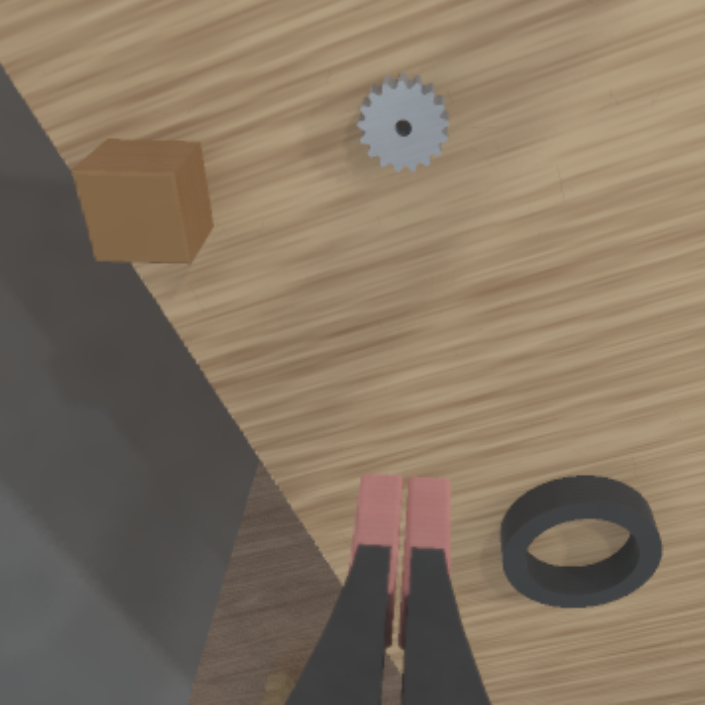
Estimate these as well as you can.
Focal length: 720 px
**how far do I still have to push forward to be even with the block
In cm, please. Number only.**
19.7

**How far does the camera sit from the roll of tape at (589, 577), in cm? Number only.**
50.8

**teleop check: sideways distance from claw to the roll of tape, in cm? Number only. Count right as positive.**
10.9

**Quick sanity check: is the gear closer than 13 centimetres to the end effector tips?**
No

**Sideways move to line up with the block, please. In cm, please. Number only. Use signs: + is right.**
-12.3

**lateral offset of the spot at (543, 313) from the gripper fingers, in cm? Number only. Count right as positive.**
6.1

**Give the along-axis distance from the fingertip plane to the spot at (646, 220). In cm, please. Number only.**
24.3

